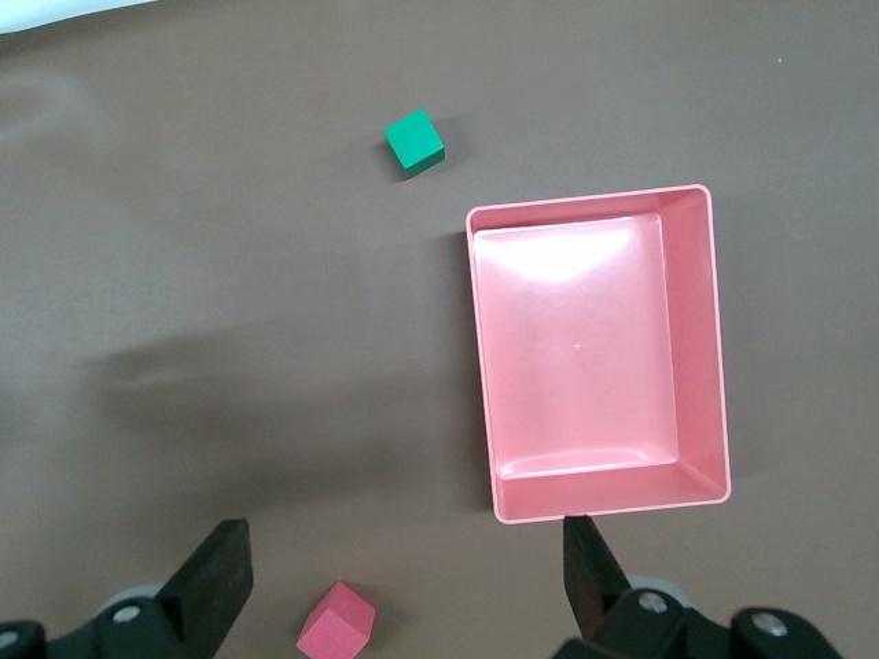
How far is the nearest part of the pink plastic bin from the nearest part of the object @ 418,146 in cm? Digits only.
7.6
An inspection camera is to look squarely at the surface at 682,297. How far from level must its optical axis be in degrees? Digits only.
5
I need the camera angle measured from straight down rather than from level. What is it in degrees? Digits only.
4
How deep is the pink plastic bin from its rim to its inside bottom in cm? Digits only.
9.3
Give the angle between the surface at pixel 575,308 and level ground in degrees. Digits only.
0
